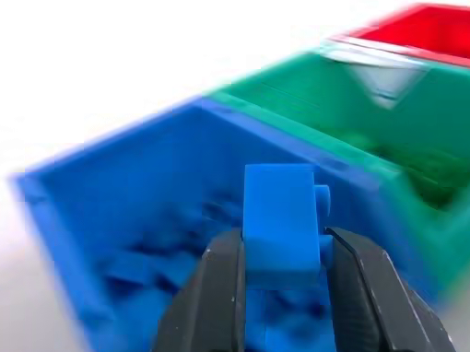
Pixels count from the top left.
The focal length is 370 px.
In this picture, how far from the camera is the small blue block? Answer: 9.3 cm.
How wide does the small blue block measure? Answer: 1.9 cm.
